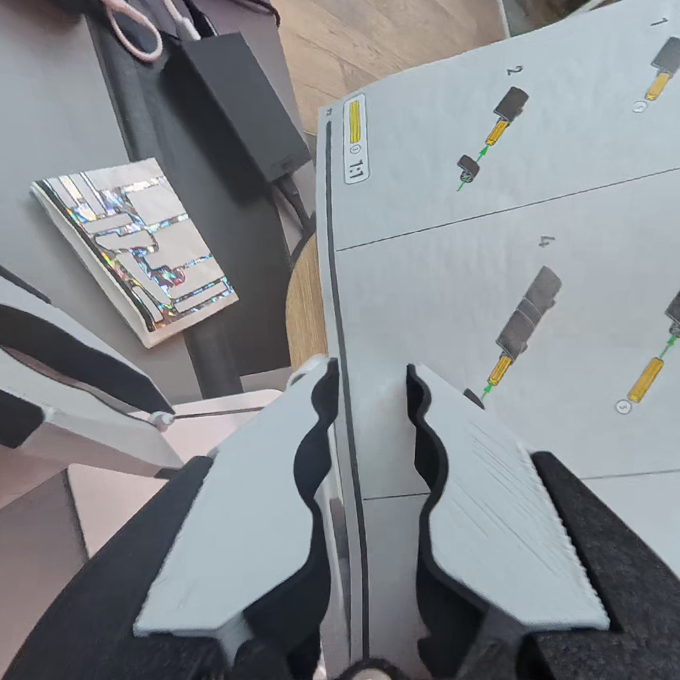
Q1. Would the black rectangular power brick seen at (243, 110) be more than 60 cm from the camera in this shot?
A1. no

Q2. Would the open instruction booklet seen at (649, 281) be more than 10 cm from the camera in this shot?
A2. yes

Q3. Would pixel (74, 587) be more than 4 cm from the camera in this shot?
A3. yes

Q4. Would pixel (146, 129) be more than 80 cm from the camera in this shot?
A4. no

